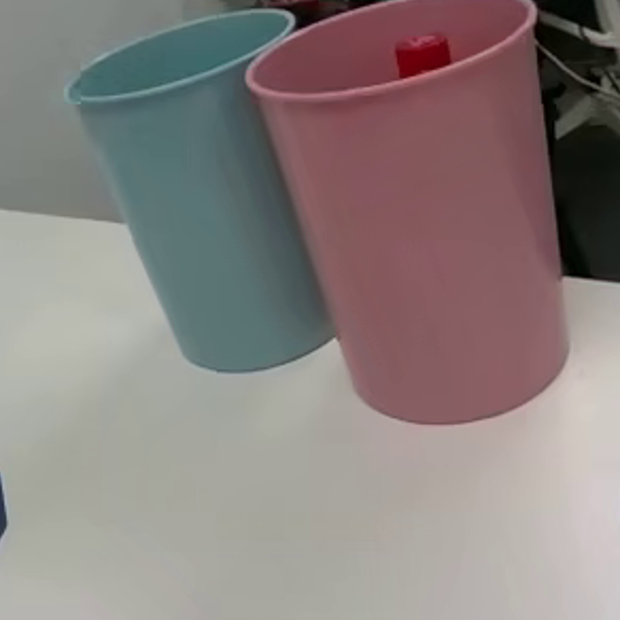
Query: how big is the pink bin at pixel (x=434, y=243) lengthwise
A. 81.7 cm
B. 143.7 cm
C. 46.5 cm
D. 26.5 cm
Result: D
Query: Grasp planning: width of the pink bin at pixel (x=434, y=243)?
A. 14.2 cm
B. 21.1 cm
Result: A
Query: What's the depth of the pink bin at pixel (x=434, y=243) in this frame?
A. 75.1 cm
B. 26.3 cm
C. 126.9 cm
D. 44.4 cm
Result: D
